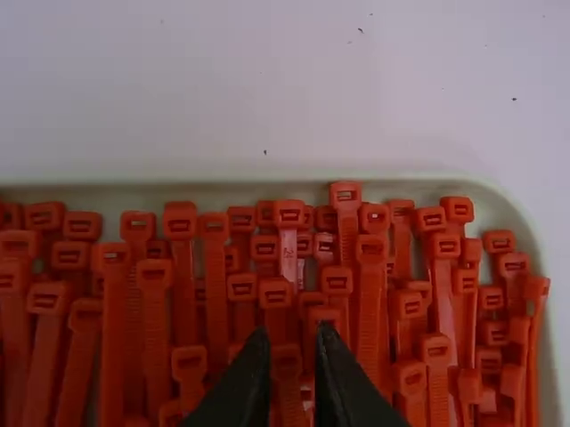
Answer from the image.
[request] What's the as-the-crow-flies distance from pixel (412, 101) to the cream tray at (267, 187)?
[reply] roughly 2.8 in
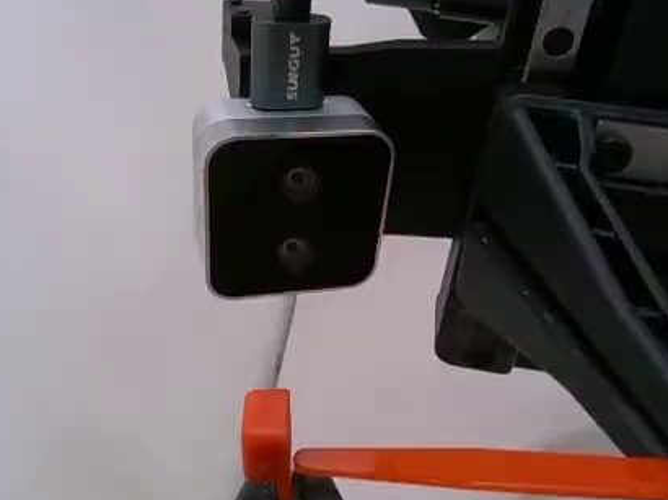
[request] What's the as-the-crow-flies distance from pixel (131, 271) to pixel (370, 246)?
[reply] roughly 19.7 in
